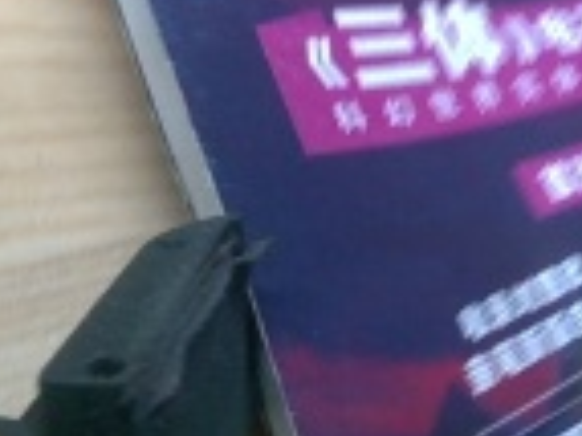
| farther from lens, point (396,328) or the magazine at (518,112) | magazine at (518,112) |
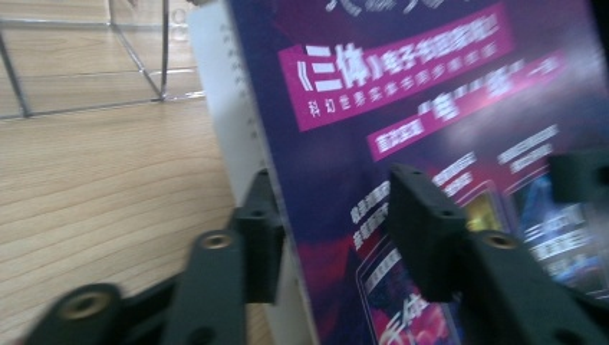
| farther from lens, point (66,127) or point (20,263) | point (66,127) |
